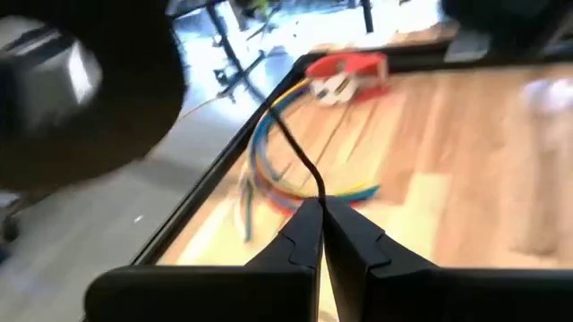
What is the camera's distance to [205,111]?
2.73m

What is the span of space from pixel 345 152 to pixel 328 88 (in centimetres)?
13.1

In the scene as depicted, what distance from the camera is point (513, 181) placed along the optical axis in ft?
0.96

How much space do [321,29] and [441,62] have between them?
295.4 cm

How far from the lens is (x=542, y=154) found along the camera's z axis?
0.30 meters

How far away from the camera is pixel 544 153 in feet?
0.99

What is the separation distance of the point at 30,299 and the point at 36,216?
0.99m

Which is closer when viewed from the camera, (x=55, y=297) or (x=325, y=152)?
(x=325, y=152)

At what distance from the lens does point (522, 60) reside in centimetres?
41.2

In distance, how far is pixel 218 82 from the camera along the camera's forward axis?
3.10m

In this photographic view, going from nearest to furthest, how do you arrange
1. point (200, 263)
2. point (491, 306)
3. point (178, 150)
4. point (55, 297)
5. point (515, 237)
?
point (491, 306)
point (515, 237)
point (200, 263)
point (55, 297)
point (178, 150)

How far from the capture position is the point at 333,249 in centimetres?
8.4

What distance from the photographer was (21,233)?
220.4 centimetres

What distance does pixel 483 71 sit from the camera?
43.2 centimetres

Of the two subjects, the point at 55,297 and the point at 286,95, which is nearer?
the point at 286,95

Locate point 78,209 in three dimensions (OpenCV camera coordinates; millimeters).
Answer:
(-1622, 355, 2204)

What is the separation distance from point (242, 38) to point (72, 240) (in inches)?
99.51

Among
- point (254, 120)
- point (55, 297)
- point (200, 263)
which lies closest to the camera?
point (200, 263)

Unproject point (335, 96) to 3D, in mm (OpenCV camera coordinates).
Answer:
(77, -113, 484)

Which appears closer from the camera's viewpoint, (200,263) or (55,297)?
(200,263)

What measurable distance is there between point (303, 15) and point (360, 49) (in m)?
3.04

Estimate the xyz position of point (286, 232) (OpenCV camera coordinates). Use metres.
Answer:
(-0.001, 0.018, 0.075)

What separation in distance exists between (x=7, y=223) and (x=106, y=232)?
1.22m
